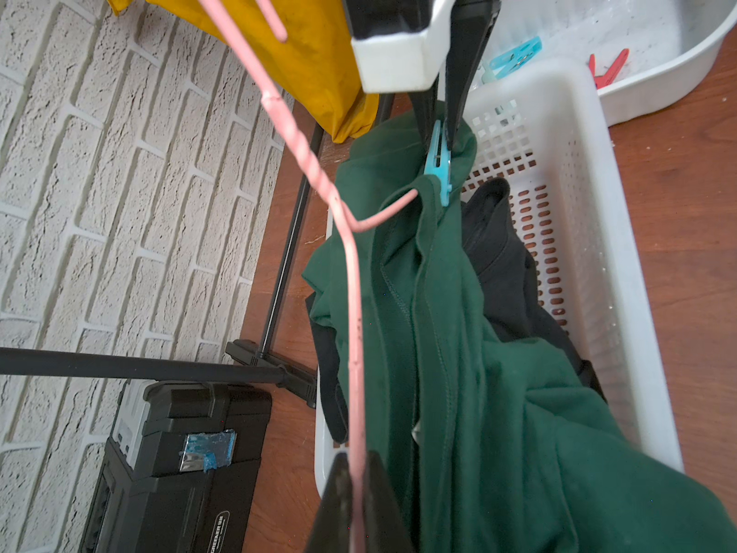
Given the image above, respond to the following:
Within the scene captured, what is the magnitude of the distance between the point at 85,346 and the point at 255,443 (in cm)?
31.5

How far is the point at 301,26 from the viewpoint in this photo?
1.345 feet

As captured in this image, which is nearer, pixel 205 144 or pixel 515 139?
pixel 515 139

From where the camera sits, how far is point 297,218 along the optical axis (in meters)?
0.590

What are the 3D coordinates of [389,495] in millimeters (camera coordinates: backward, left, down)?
(-73, -5, 49)

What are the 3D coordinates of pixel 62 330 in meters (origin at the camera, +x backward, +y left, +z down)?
(-0.470, 0.482, 0.079)

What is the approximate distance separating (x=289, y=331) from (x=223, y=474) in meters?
0.224

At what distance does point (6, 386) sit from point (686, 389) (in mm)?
785

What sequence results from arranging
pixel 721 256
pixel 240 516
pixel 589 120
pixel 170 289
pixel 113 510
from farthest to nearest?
pixel 170 289
pixel 240 516
pixel 113 510
pixel 721 256
pixel 589 120

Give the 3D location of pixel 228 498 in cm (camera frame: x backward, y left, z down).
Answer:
(-45.5, 21.3, 31.5)

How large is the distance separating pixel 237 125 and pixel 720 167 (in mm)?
729

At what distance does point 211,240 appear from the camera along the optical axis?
633 millimetres

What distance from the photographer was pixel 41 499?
17.82 inches

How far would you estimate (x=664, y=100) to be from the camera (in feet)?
0.910

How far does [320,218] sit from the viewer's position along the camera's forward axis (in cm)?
57.6

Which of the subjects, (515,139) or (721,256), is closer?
(721,256)

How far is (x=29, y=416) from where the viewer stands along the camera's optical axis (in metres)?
0.443

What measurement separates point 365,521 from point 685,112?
394mm

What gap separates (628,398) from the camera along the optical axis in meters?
0.178

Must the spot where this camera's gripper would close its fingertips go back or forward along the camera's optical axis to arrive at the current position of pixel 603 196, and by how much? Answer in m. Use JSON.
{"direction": "forward", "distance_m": 0.111}

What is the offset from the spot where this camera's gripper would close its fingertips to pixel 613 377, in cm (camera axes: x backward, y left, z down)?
(-10.8, -16.0, 0.8)

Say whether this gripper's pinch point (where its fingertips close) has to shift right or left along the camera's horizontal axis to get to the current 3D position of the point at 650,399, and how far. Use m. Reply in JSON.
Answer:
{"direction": "right", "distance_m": 0.149}

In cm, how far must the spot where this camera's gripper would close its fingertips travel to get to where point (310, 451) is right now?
41.9

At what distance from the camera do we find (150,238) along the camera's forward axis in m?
0.552

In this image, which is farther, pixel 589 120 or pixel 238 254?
pixel 238 254

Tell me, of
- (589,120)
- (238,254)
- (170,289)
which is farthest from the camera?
(238,254)

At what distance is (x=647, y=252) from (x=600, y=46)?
21.4 centimetres
